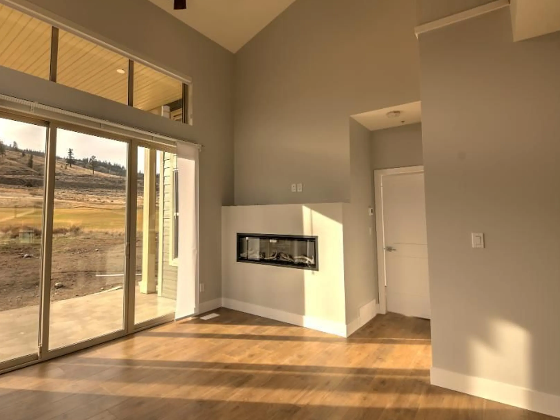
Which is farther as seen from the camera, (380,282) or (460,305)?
(380,282)

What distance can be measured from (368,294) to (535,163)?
2.76m

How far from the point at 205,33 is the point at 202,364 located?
15.2 ft

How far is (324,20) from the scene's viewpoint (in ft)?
15.6

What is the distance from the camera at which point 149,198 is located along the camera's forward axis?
421cm

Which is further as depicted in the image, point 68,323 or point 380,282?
point 380,282

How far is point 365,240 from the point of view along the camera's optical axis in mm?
4910

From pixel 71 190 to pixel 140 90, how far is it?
1615mm

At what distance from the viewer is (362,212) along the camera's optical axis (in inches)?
191

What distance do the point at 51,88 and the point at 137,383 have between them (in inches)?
117

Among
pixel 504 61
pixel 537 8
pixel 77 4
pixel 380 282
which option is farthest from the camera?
pixel 380 282

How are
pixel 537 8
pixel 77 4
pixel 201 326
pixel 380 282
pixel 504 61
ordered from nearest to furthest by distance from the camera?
pixel 537 8, pixel 504 61, pixel 77 4, pixel 201 326, pixel 380 282

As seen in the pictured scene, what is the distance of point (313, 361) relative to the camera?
137 inches

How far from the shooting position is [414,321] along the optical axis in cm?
488

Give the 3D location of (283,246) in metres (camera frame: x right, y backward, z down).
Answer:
(0.01, -4.77, 0.50)

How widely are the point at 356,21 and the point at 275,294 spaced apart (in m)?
3.83

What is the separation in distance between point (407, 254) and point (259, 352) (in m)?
2.65

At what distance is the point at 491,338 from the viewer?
9.37 ft

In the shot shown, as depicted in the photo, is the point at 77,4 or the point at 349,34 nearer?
the point at 77,4

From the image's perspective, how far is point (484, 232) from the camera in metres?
2.88

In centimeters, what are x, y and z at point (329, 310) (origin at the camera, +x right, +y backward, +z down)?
(57, -431, 122)

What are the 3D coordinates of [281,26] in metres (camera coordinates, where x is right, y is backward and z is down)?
(0.00, -5.14, -2.87)

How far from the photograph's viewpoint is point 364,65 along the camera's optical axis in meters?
4.40
